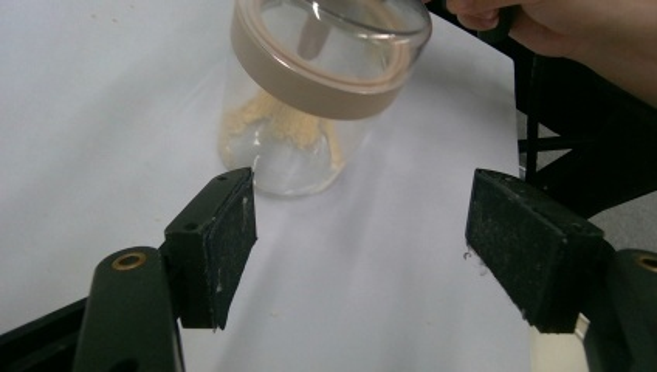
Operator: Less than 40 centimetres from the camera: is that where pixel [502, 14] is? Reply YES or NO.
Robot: YES
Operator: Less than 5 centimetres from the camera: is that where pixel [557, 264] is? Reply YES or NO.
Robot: NO
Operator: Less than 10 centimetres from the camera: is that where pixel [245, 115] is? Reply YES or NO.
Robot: NO
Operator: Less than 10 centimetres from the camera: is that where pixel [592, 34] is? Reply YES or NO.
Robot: NO
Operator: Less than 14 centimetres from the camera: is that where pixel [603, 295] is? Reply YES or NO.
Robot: YES
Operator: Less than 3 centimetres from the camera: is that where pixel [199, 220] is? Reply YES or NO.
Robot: NO
